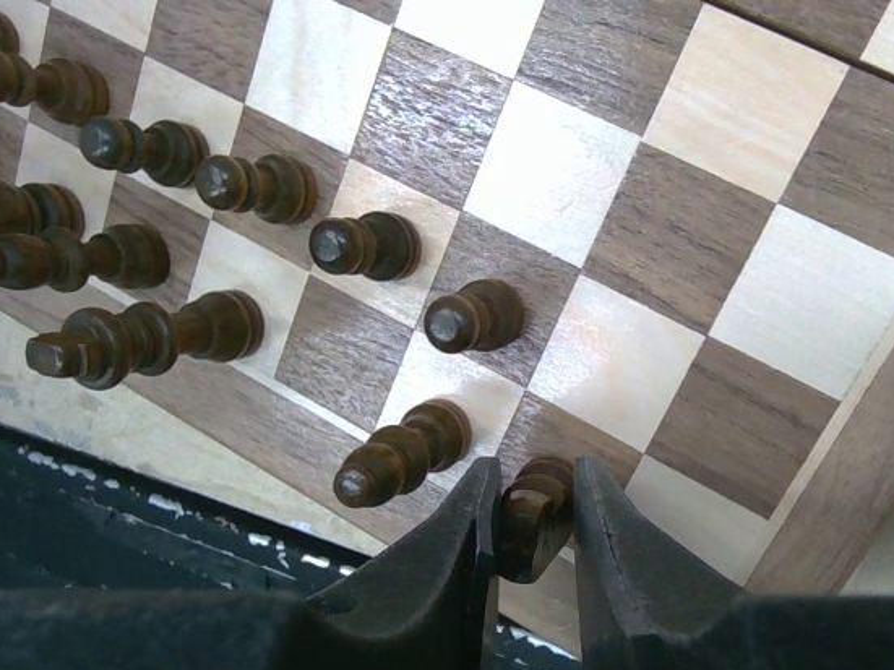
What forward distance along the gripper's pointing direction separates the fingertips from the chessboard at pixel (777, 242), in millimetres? 32 millimetres
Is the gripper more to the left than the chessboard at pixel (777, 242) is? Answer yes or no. Yes
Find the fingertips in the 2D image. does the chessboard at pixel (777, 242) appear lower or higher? Higher
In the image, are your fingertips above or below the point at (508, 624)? Above
